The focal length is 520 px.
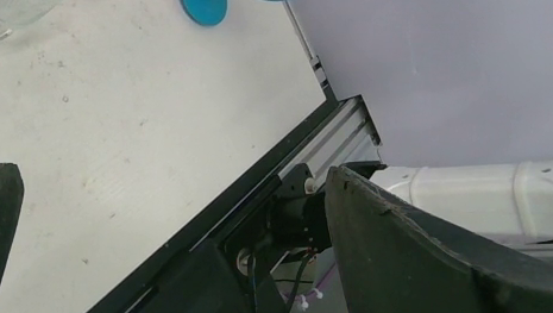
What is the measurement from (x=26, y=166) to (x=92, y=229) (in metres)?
0.09

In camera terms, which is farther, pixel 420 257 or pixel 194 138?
pixel 194 138

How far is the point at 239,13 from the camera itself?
2.235ft

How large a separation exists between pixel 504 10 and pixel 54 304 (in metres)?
0.64

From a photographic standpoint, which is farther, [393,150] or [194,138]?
[393,150]

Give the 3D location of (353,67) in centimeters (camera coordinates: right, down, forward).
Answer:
(12.1, -14.4, 84.7)

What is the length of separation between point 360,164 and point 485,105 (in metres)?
0.25

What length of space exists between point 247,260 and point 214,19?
0.29 metres

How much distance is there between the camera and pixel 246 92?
66.6cm

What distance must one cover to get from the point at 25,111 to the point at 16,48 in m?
0.06

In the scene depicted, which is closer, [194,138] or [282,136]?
[194,138]

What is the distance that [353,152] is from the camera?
842 mm

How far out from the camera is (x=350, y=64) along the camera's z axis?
2.783ft

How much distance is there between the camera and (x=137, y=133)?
52.0cm

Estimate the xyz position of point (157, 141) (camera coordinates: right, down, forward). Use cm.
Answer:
(-12.7, -1.6, 53.9)

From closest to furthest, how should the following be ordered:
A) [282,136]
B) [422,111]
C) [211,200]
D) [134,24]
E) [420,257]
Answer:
1. [420,257]
2. [134,24]
3. [211,200]
4. [282,136]
5. [422,111]

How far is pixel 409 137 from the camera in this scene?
86.4 centimetres

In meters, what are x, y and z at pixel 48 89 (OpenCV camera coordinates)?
(-0.211, -0.061, 0.447)

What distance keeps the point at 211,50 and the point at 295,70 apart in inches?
6.65

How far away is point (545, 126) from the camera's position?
0.76 meters

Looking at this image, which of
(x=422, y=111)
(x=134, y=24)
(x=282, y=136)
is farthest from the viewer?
(x=422, y=111)

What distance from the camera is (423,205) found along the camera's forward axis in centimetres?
52.4

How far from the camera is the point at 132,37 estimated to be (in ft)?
1.75
